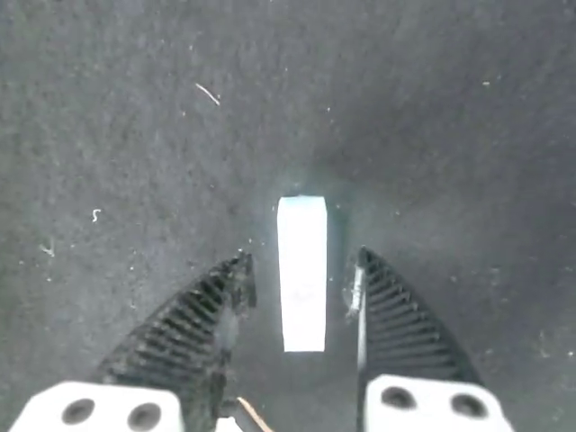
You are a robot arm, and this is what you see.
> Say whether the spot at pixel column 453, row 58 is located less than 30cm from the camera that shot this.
Yes
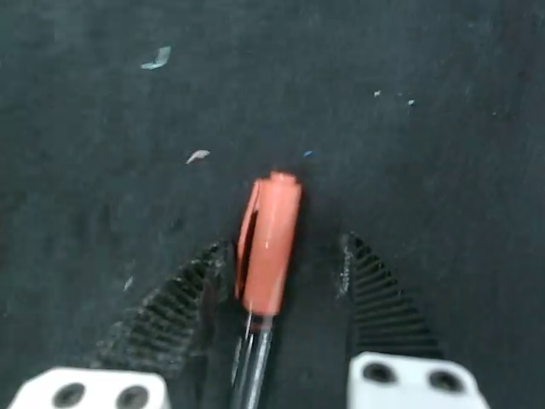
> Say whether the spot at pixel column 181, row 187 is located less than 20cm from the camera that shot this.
Yes
